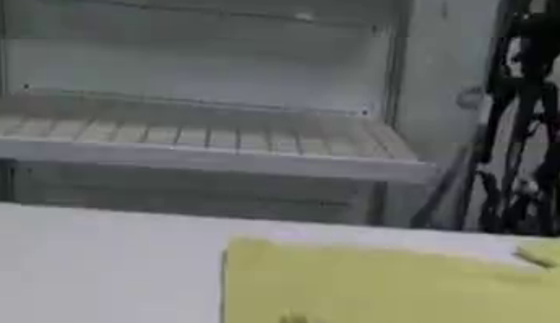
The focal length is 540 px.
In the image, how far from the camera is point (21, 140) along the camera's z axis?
90.7 cm

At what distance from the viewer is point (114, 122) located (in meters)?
1.06

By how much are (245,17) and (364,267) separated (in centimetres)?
90.8

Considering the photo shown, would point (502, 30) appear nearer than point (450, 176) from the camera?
Yes

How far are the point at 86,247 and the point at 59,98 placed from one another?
86.4 cm

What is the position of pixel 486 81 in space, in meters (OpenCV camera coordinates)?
(0.324, -0.123, 0.855)

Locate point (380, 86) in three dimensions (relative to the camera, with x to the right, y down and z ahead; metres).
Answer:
(0.241, -0.176, 1.306)

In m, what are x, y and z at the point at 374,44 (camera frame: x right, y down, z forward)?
(0.219, -0.269, 1.278)

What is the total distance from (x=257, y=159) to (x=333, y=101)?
1.401 feet

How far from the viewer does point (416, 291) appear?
410mm

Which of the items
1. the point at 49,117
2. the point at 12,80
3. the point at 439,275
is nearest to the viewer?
the point at 439,275

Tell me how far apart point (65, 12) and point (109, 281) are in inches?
38.48

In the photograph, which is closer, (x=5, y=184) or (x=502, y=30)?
(x=502, y=30)

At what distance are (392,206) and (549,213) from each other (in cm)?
37.9

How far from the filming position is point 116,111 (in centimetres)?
114.3

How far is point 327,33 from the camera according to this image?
1.26m

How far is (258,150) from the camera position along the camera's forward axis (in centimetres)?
98.6

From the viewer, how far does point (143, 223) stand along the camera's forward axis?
0.49 meters

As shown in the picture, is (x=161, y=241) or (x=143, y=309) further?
(x=161, y=241)

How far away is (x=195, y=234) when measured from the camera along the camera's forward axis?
18.69 inches

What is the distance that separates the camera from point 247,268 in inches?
16.35

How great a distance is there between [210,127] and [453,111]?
46.8cm

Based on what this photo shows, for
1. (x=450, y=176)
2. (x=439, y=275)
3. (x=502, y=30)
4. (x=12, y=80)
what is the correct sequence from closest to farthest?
(x=439, y=275) < (x=502, y=30) < (x=450, y=176) < (x=12, y=80)
